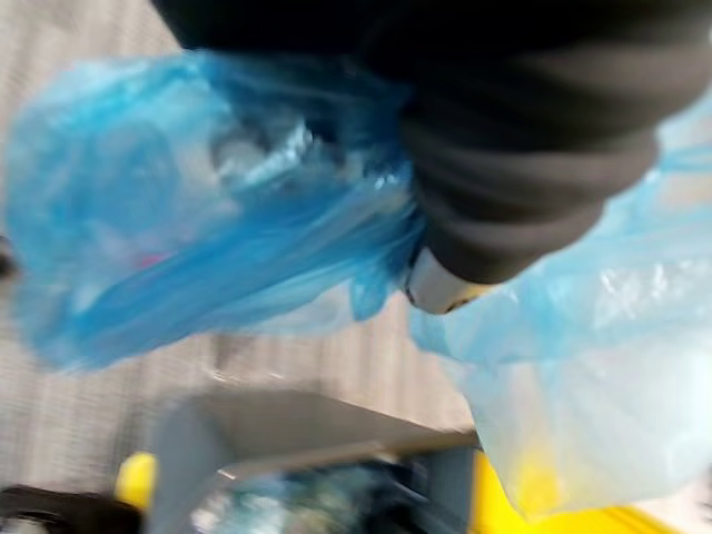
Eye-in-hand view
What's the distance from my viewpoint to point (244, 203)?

approx. 0.087 meters

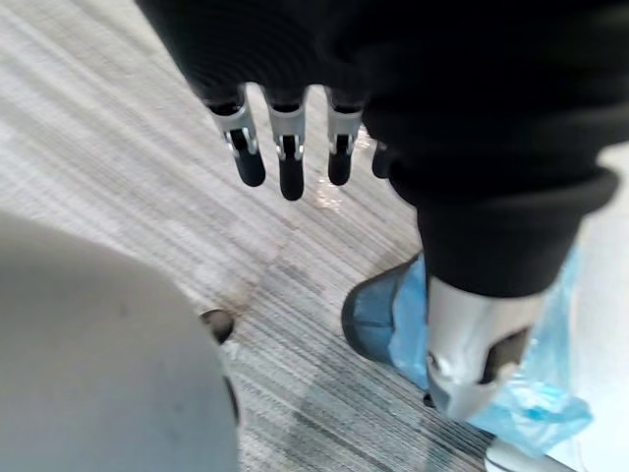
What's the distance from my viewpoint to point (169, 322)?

approx. 0.158 meters

